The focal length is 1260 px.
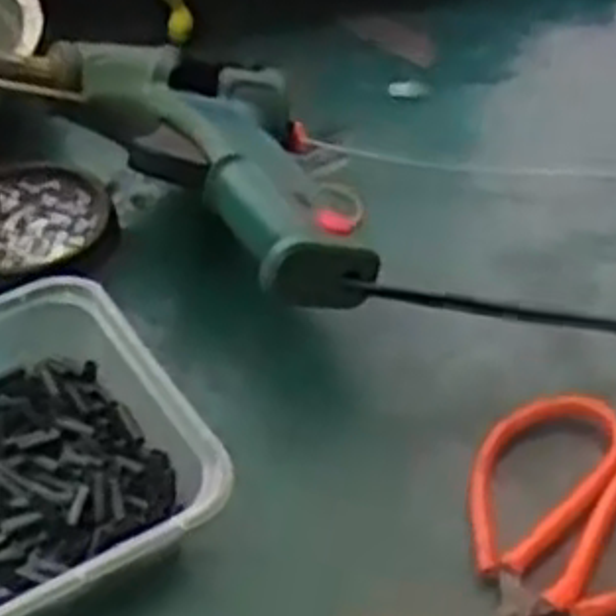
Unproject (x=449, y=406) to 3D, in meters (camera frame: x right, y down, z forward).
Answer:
(0.049, 0.034, 0.433)

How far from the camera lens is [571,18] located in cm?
57.1

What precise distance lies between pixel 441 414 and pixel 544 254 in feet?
0.27

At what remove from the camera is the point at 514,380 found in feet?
1.42

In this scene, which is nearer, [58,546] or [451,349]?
[58,546]

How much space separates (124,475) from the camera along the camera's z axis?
38.0cm

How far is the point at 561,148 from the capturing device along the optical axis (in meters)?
0.51

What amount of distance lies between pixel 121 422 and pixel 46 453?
27mm

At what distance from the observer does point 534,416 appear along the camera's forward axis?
0.41m

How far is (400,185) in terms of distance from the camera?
496 millimetres

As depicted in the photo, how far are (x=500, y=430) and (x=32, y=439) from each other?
150 mm

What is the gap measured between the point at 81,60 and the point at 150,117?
0.03m

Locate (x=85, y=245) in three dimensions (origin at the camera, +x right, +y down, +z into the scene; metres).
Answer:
(-0.084, -0.024, 0.473)

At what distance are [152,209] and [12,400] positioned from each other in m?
0.11

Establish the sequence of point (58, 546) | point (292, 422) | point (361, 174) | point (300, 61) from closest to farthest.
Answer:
point (58, 546) → point (292, 422) → point (361, 174) → point (300, 61)

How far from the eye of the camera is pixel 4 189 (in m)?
0.49

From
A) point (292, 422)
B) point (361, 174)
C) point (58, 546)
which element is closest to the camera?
point (58, 546)

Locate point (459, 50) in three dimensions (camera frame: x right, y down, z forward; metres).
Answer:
(0.066, -0.113, 0.551)

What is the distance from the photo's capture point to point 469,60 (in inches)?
21.63

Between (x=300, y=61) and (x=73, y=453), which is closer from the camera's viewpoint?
(x=73, y=453)

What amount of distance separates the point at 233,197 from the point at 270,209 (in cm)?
1.7

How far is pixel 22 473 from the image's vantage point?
0.40 meters

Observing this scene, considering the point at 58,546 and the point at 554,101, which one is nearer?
the point at 58,546
